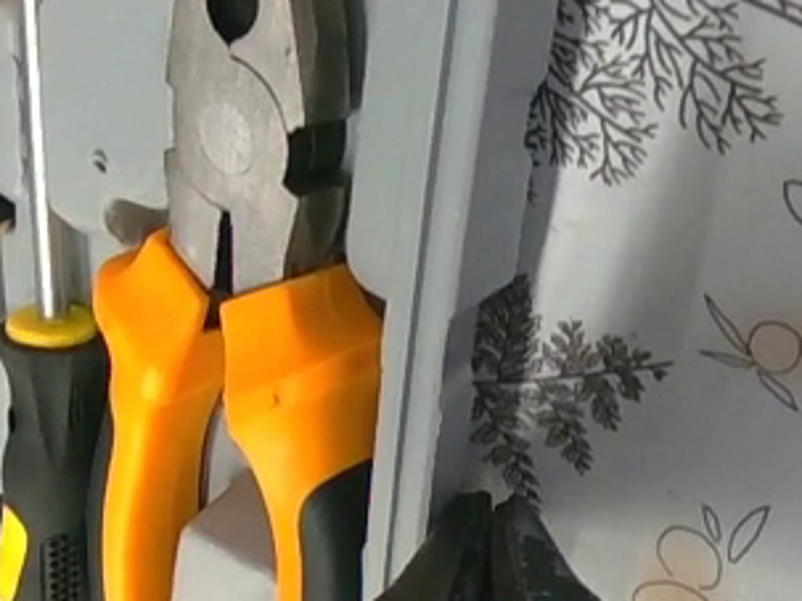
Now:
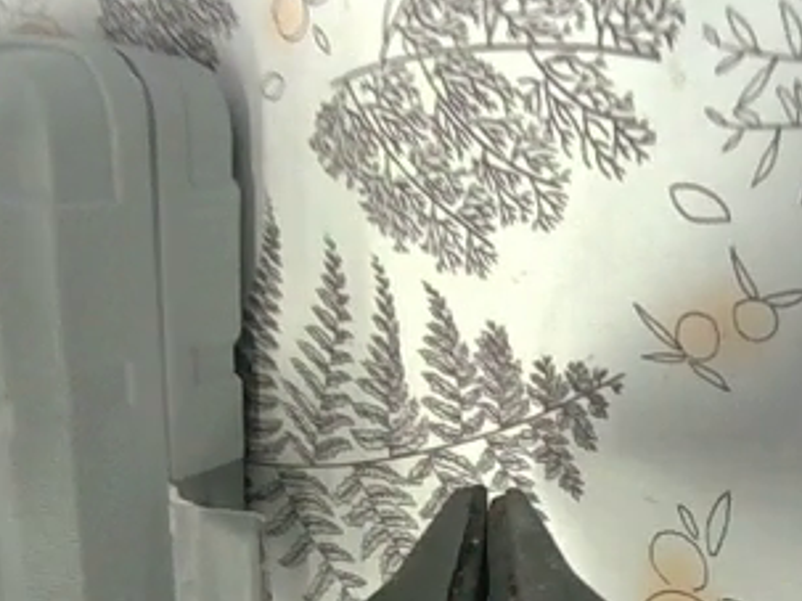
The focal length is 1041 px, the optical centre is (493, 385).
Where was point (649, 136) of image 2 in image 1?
[773, 115]
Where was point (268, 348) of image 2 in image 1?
hidden
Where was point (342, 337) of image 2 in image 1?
hidden
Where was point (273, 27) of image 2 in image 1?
out of view
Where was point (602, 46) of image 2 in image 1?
out of view
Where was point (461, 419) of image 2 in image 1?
hidden
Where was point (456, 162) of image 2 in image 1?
hidden
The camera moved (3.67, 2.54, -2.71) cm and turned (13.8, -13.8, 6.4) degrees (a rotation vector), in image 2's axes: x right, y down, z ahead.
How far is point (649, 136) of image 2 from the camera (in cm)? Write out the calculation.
Match in image 1: (773, 115)
Lens distortion: small
With the camera's turn undone = (773, 115) rotated by (-13.8, 13.8, -6.4) degrees = (1029, 314)
Shift in x = 1029 - 649 = 380 px
Pixels from centre = 1029 - 493 = 536 px
Depth = (focal length * move right - pixels from centre * move ahead) / shift = (1041 * 3.67 - 536 * (-2.71)) / 380 = (3820.47 - (-1452.56)) / 380 = 5273.03 / 380 = 13.9 cm
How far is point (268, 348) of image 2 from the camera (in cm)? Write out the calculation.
Match in image 1: hidden, so can't triangulate
Depth ≈ 20.5 cm
